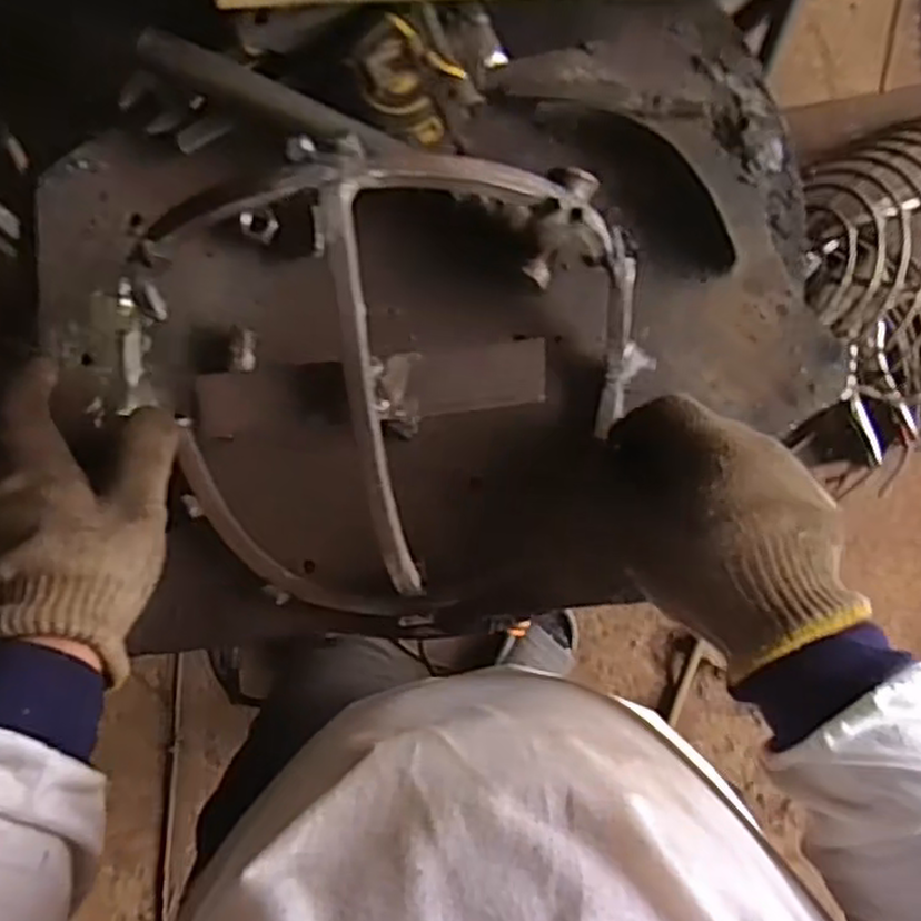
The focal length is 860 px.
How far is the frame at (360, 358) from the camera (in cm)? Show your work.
Endpoints: (141, 251), (629, 251)
True size ≈ 22.5 cm
Size in the image = 629 - 141 = 488 px
Depth = focal length * true size / size in the image = 860 * 22.5 / 488 = 39.7 cm
